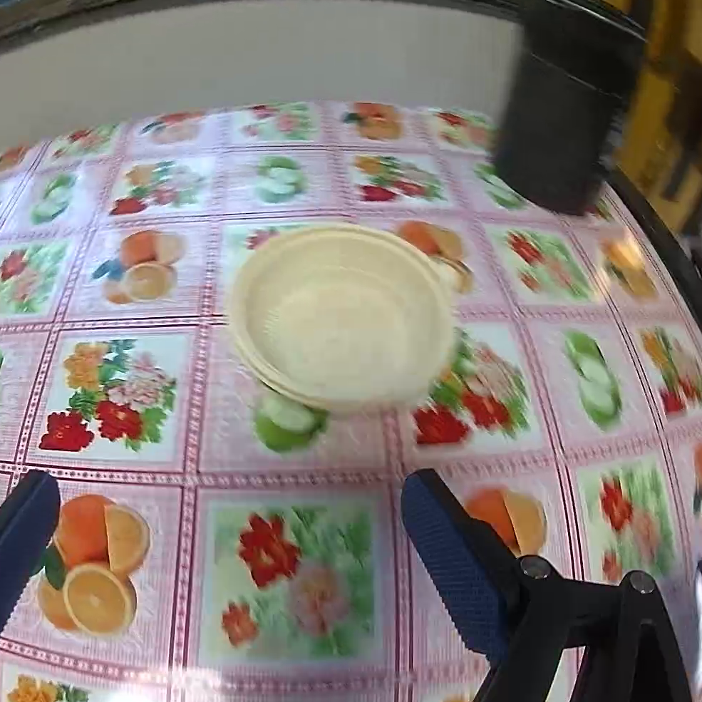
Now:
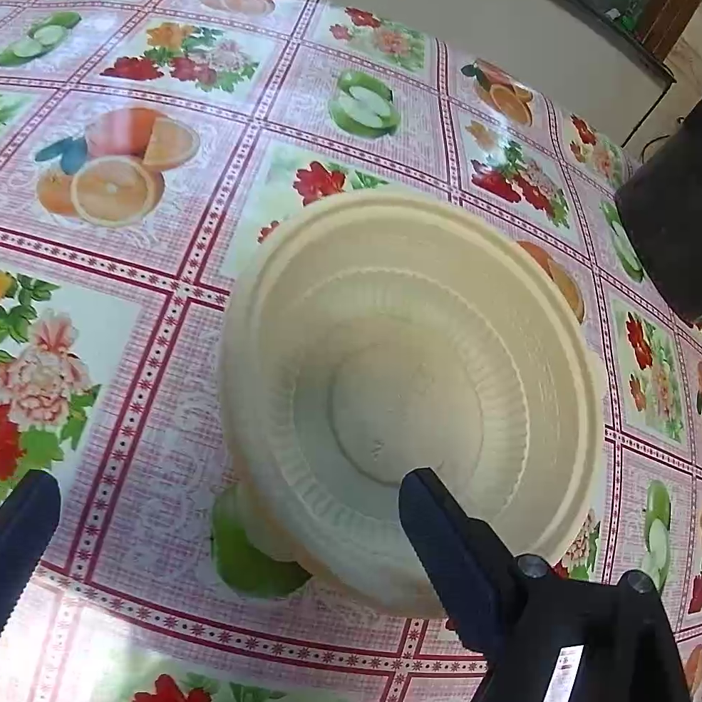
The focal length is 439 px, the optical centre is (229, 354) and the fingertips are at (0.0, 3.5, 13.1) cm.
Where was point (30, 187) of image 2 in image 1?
[97, 294]
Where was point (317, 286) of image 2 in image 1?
[271, 292]
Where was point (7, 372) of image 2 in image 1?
[122, 388]
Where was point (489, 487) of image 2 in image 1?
[406, 363]
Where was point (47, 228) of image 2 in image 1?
[117, 312]
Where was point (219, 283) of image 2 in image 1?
[222, 311]
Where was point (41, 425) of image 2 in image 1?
[150, 405]
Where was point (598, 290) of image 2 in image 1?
[476, 228]
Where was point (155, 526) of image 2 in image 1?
[225, 433]
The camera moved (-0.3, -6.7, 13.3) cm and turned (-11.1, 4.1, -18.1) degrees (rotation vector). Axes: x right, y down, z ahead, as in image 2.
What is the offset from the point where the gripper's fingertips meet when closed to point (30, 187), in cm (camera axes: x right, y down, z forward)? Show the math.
Same point in image 1: (97, 294)
Lens distortion: too large to triangulate
Estimated depth ~ 18.9 cm
Right of the camera ~ -9.8 cm
Down from the camera ~ -8.2 cm
Offset = (right, down, depth) - fingertips = (-9.8, -8.2, 18.9) - (0.0, 3.5, 13.1) = (-9.8, -11.7, 5.8) cm
Is that point where the fingertips would close? no
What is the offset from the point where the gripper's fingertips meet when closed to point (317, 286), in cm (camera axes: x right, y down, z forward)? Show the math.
Same point in image 1: (271, 292)
Lens distortion: small
With the camera's turn undone = (271, 292) rotated by (11.1, -4.1, 18.1) degrees = (273, 216)
Shift in y = 216 - 286 = -70 px
Pixels from centre = 216 - 354 = -138 px
Depth = (focal length * move down - pixels from centre * move ahead) / shift = (439 * (-6.7) - (-138) * 13.3) / (-70) = (-2941.3 - (-1835.4)) / (-70) = -1105.9 / (-70) = 15.8 cm
Right of the camera = (x - centre x) * depth / focal length = (317 - 229) * 15.8 / 439 = 3.2 cm
Down from the camera = (y - centre y) * depth / focal length = (286 - 354) * 15.8 / 439 = -2.4 cm
Offset = (right, down, depth) - fingertips = (3.2, -2.4, 15.8) - (0.0, 3.5, 13.1) = (3.2, -5.9, 2.7) cm
Is that point where the fingertips would close? no
